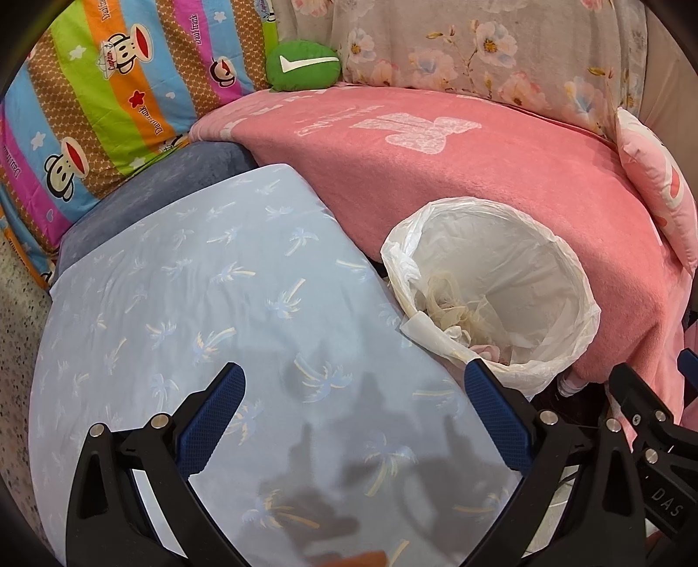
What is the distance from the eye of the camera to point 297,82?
93.4 centimetres

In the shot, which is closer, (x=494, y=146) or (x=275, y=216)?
(x=275, y=216)

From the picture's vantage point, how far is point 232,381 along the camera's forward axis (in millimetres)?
93

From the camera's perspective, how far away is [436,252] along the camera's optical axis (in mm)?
377

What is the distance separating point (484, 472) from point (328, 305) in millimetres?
204

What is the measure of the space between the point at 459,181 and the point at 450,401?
0.299 metres

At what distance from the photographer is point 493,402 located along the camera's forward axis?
8.1 cm

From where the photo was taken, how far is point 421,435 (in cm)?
17.3

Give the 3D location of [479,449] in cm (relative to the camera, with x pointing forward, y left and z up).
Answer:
(16.0, -9.4, -12.4)

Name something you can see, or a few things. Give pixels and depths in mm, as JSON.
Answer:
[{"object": "pale blue palm-print cloth", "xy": [196, 305], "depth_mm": 270}]

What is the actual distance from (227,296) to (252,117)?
0.694 m

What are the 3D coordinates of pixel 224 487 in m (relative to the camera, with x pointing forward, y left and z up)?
(0.149, 0.103, -0.160)

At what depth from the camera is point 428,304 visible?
40.9 centimetres

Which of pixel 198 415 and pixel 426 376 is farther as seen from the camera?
pixel 426 376

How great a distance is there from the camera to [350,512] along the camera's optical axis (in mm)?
139

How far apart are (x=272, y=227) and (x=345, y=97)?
2.243 ft

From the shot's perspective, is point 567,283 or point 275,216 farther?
point 275,216

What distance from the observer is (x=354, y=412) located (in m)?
0.191
